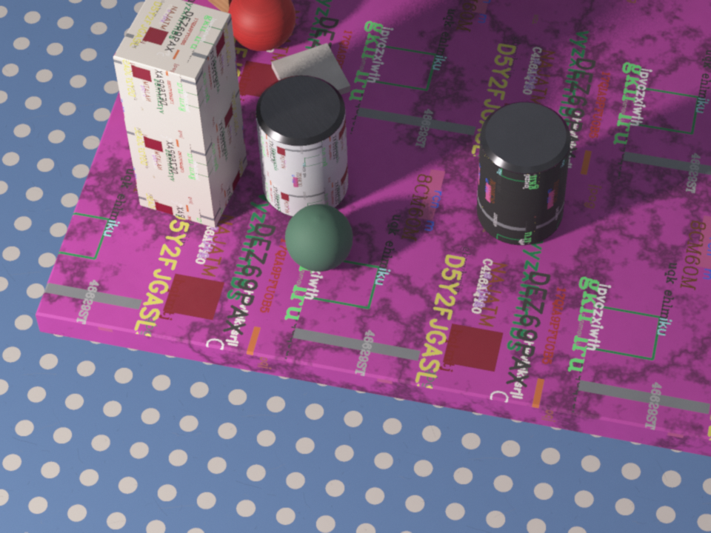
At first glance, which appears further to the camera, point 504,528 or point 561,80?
point 504,528

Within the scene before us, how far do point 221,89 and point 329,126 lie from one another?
93 mm

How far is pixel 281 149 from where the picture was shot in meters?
1.693

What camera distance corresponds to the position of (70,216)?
9.299 ft

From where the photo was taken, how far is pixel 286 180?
5.669 ft

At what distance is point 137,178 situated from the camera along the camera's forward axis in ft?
5.739

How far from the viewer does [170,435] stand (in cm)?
263.7

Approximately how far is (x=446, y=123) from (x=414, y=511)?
85.9 cm

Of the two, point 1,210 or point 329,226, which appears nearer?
point 329,226

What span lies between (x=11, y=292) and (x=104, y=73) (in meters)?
0.390

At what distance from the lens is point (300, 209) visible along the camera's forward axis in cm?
175.7

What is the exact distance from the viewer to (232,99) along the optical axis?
171.1cm

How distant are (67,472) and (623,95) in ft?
3.484

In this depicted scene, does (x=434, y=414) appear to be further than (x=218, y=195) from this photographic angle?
Yes

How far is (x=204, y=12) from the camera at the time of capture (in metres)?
1.641

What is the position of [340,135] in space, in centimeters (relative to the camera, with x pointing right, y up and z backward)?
(-1.3, 10.9, -170.4)

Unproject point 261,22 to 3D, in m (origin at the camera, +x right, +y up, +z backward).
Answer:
(-0.083, 0.217, -1.835)

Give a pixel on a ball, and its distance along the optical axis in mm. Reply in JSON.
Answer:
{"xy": [318, 237], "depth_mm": 1698}
